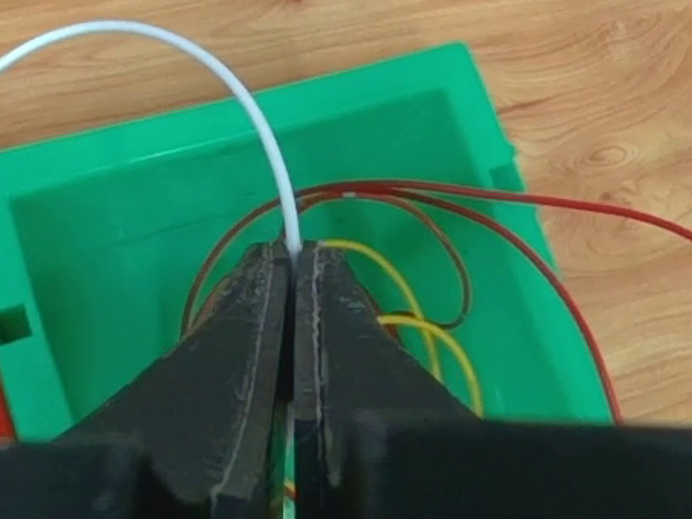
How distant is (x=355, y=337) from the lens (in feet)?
0.35

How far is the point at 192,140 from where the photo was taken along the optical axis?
0.683 ft

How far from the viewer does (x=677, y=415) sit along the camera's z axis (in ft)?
1.02

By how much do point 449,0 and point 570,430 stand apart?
0.30 meters

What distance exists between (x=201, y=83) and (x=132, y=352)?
85mm

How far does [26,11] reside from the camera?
28.5 cm

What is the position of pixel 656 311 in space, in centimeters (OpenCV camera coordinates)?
(9.7, 1.6, 31.9)

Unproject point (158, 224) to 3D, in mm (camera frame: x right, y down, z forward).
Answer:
(-48, -9, 251)

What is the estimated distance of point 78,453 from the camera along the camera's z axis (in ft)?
0.12

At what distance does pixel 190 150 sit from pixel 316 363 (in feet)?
0.39

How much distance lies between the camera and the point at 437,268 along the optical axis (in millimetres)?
255

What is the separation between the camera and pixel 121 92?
0.29 metres

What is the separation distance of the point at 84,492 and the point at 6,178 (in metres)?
0.17

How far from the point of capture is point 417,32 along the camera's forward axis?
0.32 metres

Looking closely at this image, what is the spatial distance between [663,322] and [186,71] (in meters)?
0.17

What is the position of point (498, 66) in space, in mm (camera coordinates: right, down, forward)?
(50, -64, 323)

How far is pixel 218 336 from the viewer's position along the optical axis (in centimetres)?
10.7
